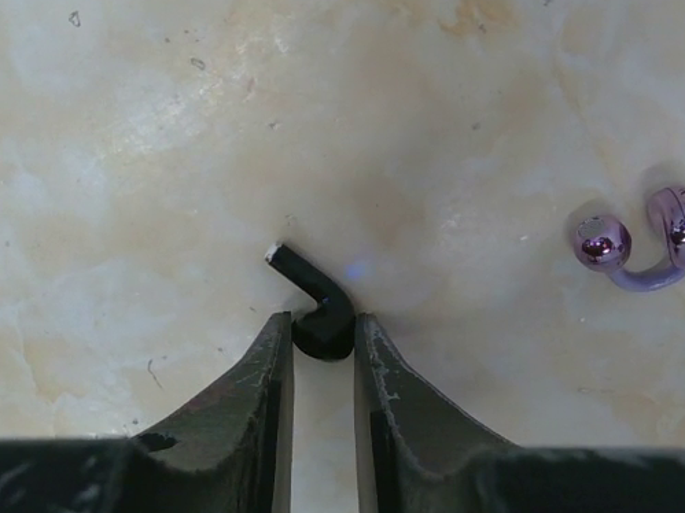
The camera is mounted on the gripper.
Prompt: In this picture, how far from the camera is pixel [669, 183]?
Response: Close to 13.8 cm.

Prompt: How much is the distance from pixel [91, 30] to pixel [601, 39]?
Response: Somewhere around 11.3 cm.

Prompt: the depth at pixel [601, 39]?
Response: Depth: 12.9 cm.

